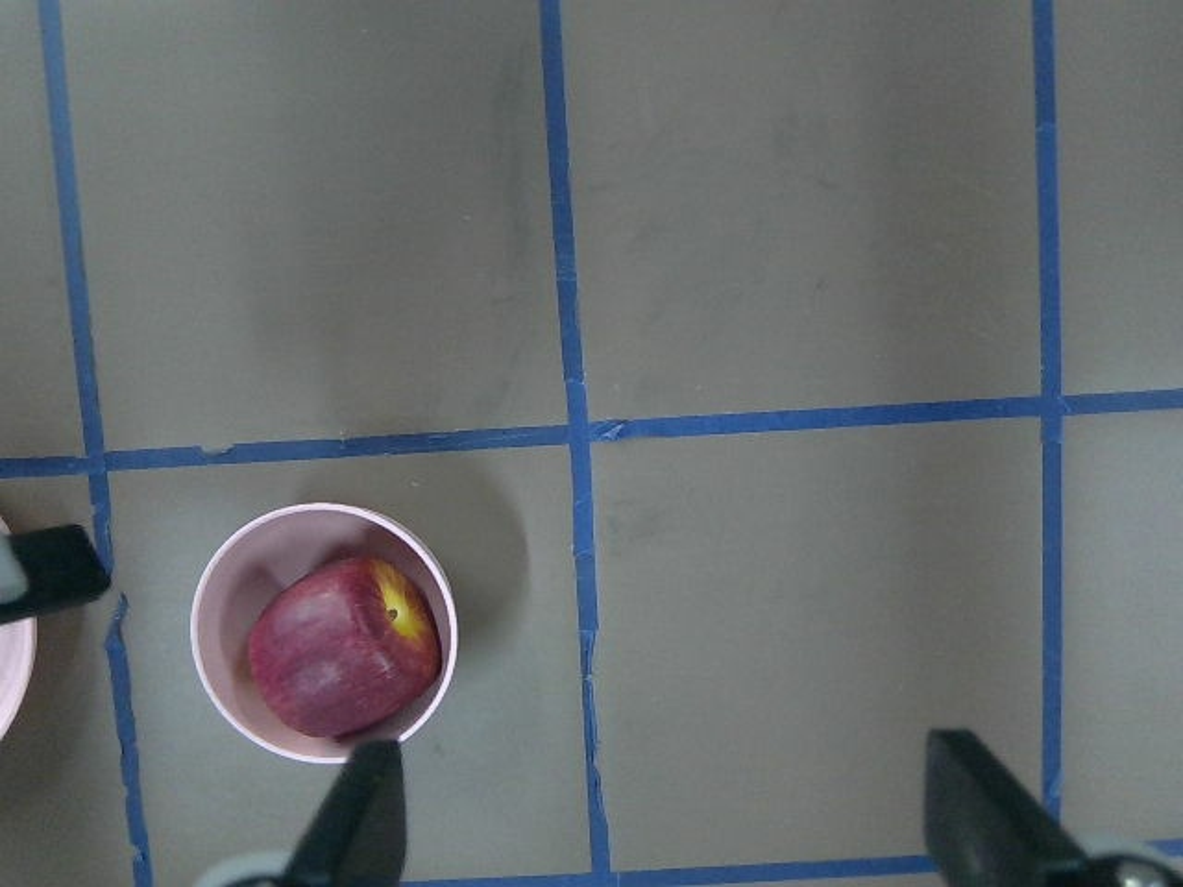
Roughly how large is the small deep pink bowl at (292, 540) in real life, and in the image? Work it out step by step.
Actual size ≈ 11.7 cm
Opposite edges: (191, 632), (455, 632)
Apparent size = 455 - 191 = 264 px
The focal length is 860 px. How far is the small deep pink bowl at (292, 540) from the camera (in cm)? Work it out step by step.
Depth = focal length · actual size / apparent size = 860 · 11.7 / 264 = 38.1 cm
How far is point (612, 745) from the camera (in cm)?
44.2
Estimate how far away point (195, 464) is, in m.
0.43
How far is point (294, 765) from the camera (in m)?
0.45
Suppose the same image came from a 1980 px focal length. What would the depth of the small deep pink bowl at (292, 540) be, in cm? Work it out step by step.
Depth = focal length · actual size / apparent size = 1980 · 11.7 / 264 = 87.8 cm
